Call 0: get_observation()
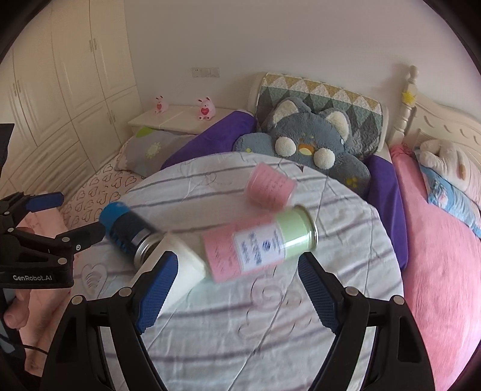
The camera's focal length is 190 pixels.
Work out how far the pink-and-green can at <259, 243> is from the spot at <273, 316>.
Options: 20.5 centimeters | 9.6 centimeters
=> 9.6 centimeters
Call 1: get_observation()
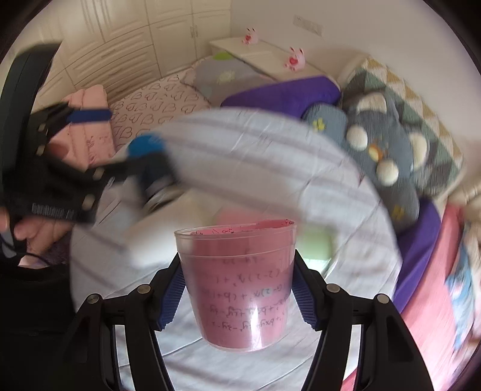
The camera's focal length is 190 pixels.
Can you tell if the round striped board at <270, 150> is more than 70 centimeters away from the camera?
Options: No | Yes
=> No
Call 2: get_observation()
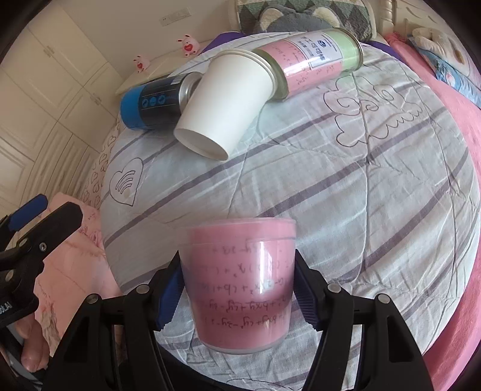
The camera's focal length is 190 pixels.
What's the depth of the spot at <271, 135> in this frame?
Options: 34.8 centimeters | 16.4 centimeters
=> 16.4 centimeters
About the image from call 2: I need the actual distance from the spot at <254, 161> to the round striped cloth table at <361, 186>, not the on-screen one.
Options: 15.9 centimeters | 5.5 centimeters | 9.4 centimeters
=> 9.4 centimeters
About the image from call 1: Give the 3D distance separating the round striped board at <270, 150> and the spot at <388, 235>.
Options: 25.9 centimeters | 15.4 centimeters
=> 25.9 centimeters
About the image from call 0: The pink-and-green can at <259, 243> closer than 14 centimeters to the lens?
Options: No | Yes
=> No
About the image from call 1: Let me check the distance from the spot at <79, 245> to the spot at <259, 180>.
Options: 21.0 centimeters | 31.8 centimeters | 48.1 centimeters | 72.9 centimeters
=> 31.8 centimeters
